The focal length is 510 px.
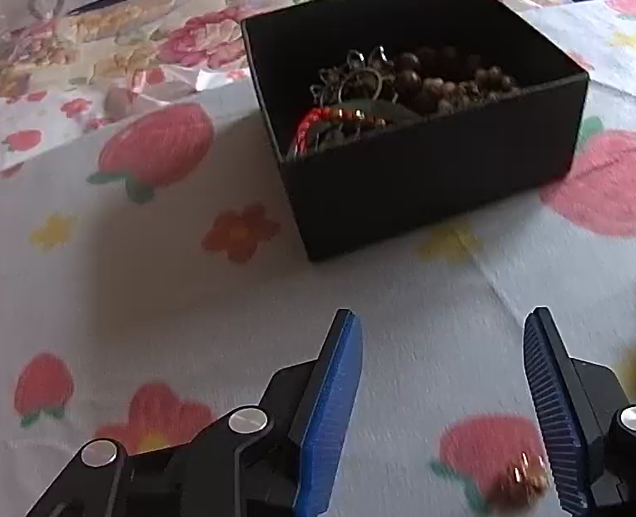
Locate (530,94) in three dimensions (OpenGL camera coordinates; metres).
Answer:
(0.077, 0.060, -0.170)

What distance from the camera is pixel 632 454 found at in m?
0.065

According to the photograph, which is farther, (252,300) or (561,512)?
(252,300)

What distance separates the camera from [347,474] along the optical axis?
15.6 centimetres

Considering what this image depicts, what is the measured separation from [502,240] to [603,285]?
0.150ft

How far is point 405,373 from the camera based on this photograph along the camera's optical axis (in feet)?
0.570

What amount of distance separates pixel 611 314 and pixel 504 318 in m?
0.042

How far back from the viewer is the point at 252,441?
79 millimetres

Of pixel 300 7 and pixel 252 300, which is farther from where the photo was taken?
pixel 300 7

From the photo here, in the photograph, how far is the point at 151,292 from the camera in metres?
0.218

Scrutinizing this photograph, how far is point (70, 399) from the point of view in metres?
0.192

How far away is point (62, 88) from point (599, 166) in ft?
3.349

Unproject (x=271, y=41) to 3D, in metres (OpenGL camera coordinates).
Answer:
(-0.028, 0.112, -0.252)

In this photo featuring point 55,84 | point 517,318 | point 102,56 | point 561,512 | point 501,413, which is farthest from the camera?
point 102,56

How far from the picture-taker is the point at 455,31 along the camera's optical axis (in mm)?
259

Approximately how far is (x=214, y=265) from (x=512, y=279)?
0.408 ft

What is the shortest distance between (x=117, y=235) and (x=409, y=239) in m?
0.144

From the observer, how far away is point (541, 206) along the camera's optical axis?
0.206 meters

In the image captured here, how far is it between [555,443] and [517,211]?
14.4 cm

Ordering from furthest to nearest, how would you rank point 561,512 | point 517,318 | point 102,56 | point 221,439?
point 102,56 → point 517,318 → point 561,512 → point 221,439

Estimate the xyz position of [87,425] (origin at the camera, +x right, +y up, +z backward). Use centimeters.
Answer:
(-9.5, -6.7, -18.3)

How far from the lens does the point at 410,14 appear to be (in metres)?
0.256
